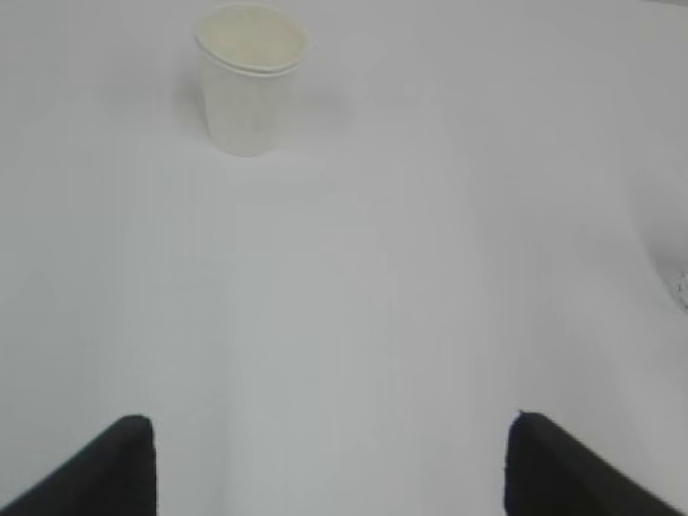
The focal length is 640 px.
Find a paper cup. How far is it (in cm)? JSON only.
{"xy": [251, 79], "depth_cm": 42.9}
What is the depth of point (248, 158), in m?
0.498
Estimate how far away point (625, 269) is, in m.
0.505
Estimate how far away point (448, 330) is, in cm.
44.5
